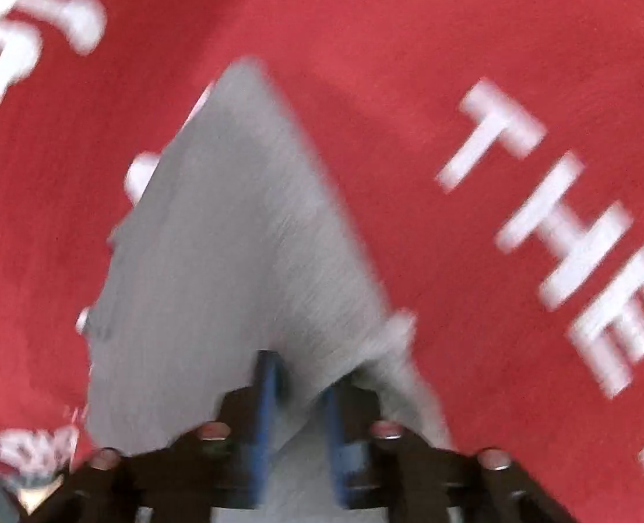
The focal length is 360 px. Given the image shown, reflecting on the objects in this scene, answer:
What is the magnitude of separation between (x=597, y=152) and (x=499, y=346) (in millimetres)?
74

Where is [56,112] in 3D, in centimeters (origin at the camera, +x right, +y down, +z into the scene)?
(-18.5, -10.7, 18.5)

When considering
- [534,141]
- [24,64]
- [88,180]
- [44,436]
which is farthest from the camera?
[44,436]

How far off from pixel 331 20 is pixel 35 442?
2.695 feet

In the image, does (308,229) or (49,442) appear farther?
(49,442)

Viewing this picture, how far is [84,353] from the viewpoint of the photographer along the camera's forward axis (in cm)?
38.1

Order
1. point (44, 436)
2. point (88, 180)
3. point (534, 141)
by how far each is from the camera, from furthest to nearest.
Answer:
point (44, 436), point (88, 180), point (534, 141)

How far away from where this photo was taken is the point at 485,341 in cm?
11.0

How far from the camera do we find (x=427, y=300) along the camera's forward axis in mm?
122

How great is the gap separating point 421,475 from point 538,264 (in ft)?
0.25

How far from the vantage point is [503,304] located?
0.354 ft

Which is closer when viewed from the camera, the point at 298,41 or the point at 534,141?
the point at 534,141

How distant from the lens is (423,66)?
0.12m

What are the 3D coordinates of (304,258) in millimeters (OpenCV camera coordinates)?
(-6, -1, 132)

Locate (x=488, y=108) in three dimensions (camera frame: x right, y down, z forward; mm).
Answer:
(60, -55, 110)

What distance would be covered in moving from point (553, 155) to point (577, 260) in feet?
0.12

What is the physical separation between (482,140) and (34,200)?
31.1 centimetres

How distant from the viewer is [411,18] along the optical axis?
0.13m

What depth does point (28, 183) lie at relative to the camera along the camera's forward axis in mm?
209

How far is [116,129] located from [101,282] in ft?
0.55

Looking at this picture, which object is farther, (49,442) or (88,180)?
(49,442)

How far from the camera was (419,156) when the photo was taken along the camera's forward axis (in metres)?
0.12

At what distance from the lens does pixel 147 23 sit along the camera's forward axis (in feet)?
0.57
